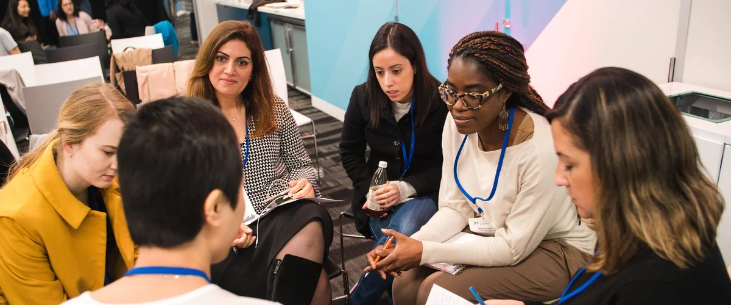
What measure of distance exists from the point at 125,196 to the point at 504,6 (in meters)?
2.92

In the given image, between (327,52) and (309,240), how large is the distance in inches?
152

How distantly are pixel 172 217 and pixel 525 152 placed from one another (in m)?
1.25

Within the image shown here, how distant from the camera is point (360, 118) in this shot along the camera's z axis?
262 centimetres

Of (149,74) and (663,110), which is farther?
(149,74)

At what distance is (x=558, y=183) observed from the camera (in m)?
1.29

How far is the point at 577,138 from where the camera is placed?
1.17m

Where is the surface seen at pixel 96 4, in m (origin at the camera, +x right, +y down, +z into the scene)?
(-5.26, -2.89, 10.18)

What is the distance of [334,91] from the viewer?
5.89 metres

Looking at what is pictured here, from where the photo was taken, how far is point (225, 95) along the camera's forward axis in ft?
8.11

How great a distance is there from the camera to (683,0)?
2.38 m

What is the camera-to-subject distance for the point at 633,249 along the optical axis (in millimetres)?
1114

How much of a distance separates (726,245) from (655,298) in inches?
48.2

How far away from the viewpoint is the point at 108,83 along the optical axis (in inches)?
73.9

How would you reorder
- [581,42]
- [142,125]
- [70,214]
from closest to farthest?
[142,125], [70,214], [581,42]

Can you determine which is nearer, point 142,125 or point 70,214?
point 142,125

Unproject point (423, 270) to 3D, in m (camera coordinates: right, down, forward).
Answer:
(0.22, 0.45, 1.98)

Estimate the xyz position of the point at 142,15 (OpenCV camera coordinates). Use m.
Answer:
(-3.33, -2.04, 7.75)

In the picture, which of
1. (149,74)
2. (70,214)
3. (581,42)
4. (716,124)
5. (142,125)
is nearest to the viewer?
(142,125)

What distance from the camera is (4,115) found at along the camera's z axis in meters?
3.55

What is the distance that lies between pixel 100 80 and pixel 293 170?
2.19 m

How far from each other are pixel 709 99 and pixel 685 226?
1.52m
